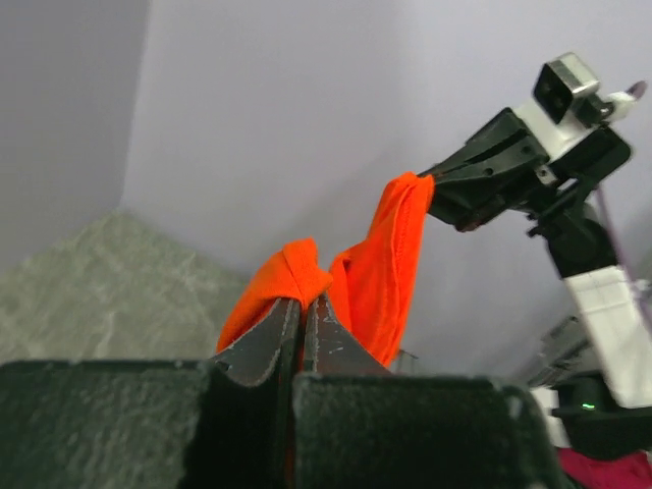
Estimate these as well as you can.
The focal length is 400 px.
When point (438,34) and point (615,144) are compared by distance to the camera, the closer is point (615,144).
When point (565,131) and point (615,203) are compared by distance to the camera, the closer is point (565,131).
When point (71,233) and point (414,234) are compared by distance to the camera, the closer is point (414,234).
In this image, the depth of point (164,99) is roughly 79.2cm.
